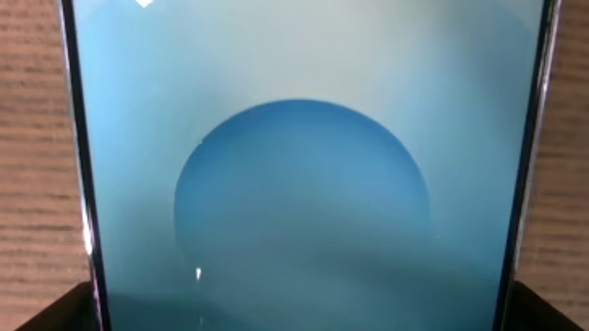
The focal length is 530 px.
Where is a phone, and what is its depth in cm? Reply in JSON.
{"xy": [308, 49], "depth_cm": 7.4}
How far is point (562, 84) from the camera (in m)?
0.09
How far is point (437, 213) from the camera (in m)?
0.08
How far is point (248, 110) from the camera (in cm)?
7.7
